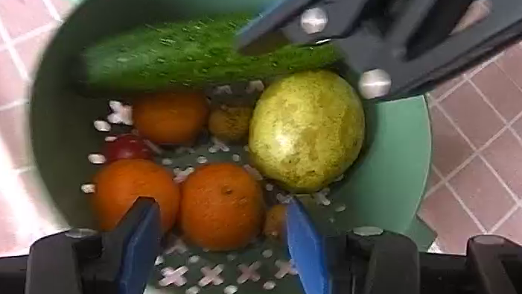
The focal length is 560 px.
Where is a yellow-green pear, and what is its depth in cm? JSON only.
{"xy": [306, 130], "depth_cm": 27.6}
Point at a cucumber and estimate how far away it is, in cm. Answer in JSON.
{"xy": [189, 52], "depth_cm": 27.2}
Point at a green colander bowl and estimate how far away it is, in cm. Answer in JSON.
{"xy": [42, 101], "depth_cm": 25.0}
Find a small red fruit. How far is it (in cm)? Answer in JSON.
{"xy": [129, 147], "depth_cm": 29.9}
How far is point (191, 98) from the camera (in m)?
0.306
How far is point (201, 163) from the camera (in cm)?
31.2
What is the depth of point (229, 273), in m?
0.273
